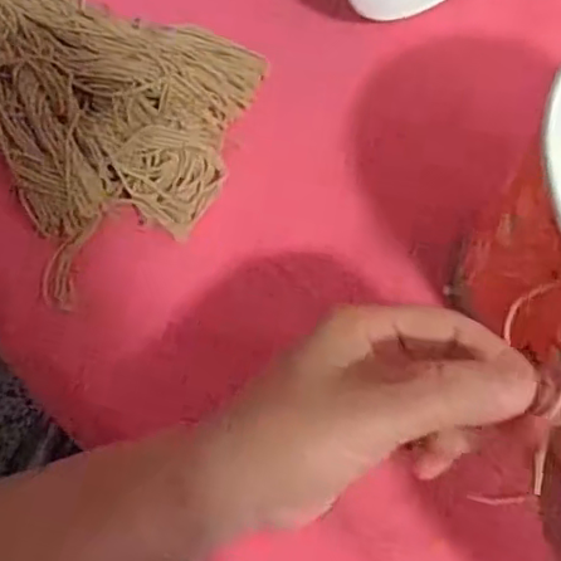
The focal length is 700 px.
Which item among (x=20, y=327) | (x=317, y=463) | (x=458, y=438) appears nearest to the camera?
(x=317, y=463)

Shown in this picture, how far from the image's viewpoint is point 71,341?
346 millimetres

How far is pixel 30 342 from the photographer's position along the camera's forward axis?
13.34 inches

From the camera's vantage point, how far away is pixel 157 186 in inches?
13.80

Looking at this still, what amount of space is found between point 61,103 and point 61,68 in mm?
22

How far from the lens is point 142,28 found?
37.7cm

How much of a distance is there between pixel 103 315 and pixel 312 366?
13.9cm

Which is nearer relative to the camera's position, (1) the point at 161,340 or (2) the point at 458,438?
(2) the point at 458,438

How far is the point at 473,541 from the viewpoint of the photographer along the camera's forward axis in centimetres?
34.1

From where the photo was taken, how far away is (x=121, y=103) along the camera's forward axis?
0.349 meters

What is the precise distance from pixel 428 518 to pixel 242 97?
0.232 meters

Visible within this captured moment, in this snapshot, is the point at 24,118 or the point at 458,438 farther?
the point at 24,118

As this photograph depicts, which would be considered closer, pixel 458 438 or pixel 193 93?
pixel 458 438

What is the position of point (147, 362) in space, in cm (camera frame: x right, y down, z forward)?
(-6.7, 4.0, 35.1)

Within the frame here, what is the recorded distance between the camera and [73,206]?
34.8cm

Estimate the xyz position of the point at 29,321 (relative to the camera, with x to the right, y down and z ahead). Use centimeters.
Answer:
(-12.6, 2.0, 34.1)

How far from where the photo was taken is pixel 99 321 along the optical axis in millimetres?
351

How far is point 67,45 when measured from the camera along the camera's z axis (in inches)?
14.02

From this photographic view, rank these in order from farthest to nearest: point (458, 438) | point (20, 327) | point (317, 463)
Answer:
1. point (20, 327)
2. point (458, 438)
3. point (317, 463)

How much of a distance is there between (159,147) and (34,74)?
7.9 cm

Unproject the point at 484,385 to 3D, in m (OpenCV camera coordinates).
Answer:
(0.065, 0.033, 0.244)

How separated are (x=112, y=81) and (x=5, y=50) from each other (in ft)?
0.208
